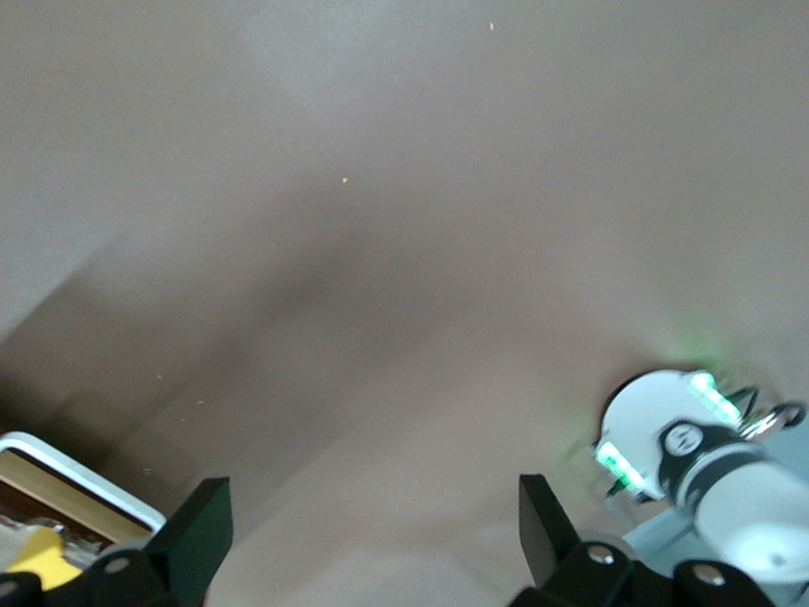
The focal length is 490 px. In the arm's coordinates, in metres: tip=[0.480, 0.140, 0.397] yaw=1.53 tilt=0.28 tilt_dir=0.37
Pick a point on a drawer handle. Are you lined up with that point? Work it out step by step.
Drawer handle: at (76, 473)
Going straight down, the gripper lands at: (351, 226)
Gap right in the image ≈ -0.256 m
Gap up in the image ≈ -0.179 m
Image right, in the arm's axes = (cos(yaw), sin(yaw)) = (cos(1.53), sin(1.53)) = (0.041, 0.999)
Image up, in the arm's axes = (-sin(yaw), cos(yaw)) = (-0.999, 0.041)
Move = gap right × image right + gap up × image up = -0.256 × (0.041, 0.999) + (-0.179) × (-0.999, 0.041) = (0.168, -0.263) m
Target = tip + move = (0.480, 0.140) + (0.168, -0.263) = (0.648, -0.123) m
Length of the move = √(0.168² + (-0.263)²) = 0.312 m
Lined up (within 0.02 m)? 0.312 ≥ 0.02, so no
